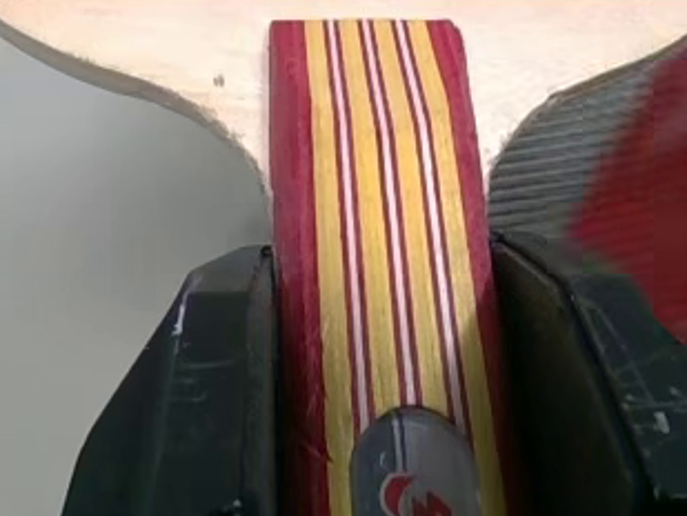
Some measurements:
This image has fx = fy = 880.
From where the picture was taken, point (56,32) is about 11.7 cm away.
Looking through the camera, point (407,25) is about 11.5 cm away.
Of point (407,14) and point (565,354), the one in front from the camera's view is point (565,354).
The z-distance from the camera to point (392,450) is 8.2 cm.
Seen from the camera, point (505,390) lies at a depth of 8.8 cm.
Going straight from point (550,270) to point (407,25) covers 4.6 cm.
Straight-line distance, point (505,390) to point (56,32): 7.6 cm.
